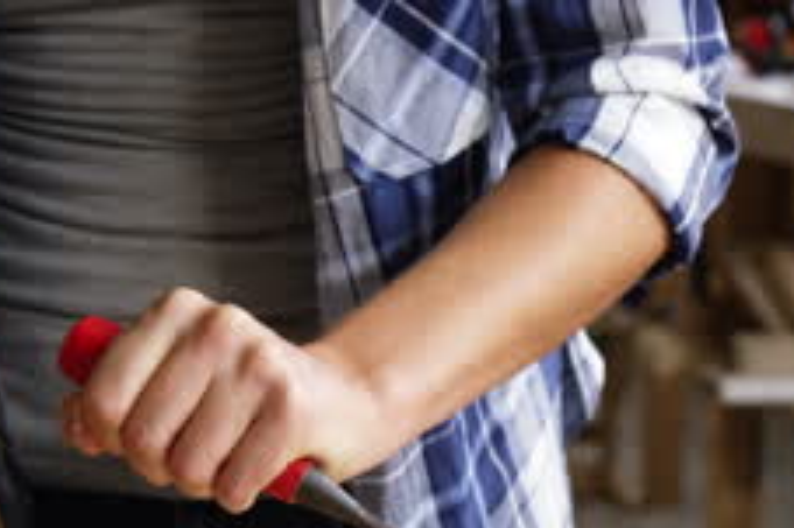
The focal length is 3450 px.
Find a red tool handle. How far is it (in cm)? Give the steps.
Position in the image: (92, 354)
Edges: (68, 333), (299, 487)
Span in the image = √((299 − 68)² + (487 − 333)²) = 278 px
True span ≈ 11.1 cm
Depth = focal length × true span ÷ span in the image = 3450 × 11.1 ÷ 278 = 137.8 cm
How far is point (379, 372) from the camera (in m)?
1.445
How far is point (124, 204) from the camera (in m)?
1.630
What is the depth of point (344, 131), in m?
1.564
